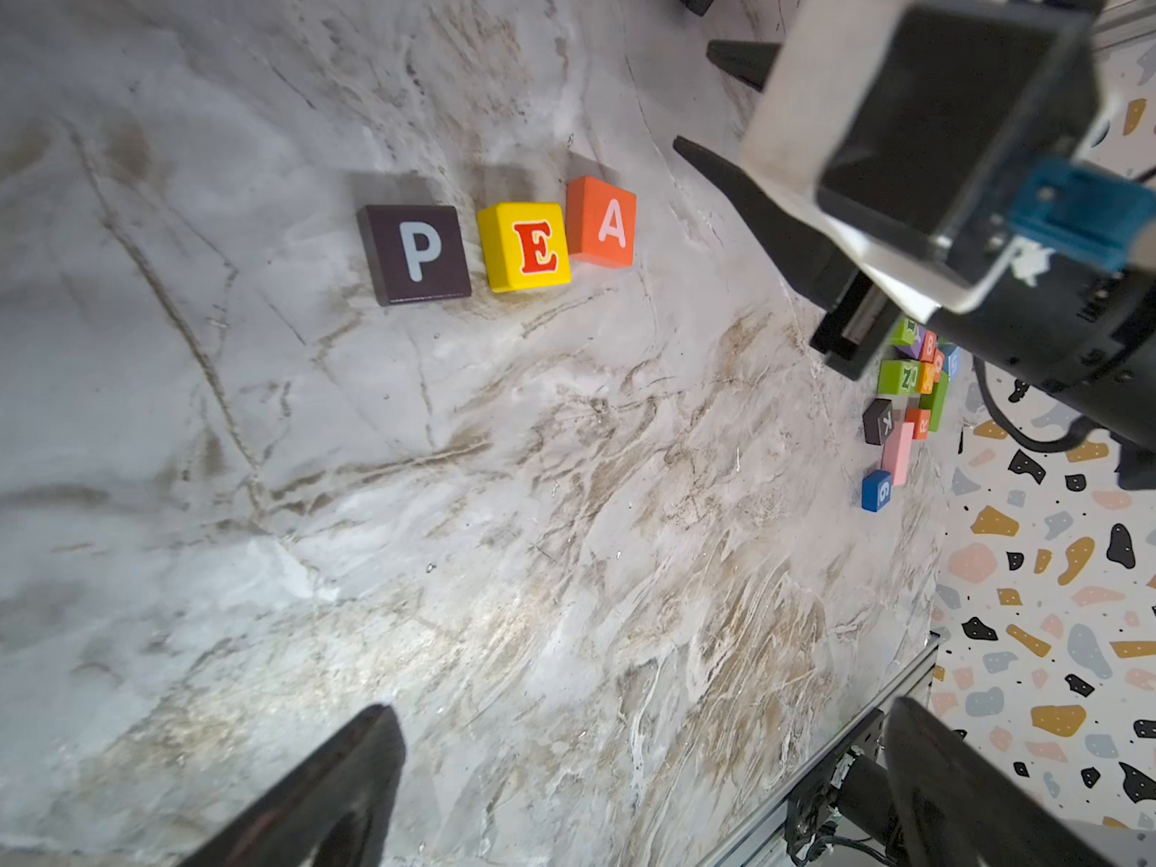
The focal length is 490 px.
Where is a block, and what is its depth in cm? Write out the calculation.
Pixel: (518, 227)
Endpoints: (484, 250), (566, 239)
Size in the image = √((566 - 484)² + (250 - 239)²) = 83 px
True size ≈ 3.2 cm
Depth = focal length × true size / size in the image = 490 × 3.2 / 83 = 18.9 cm
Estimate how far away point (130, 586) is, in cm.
14.5
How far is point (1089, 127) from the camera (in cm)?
7.6
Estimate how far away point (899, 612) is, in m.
0.60
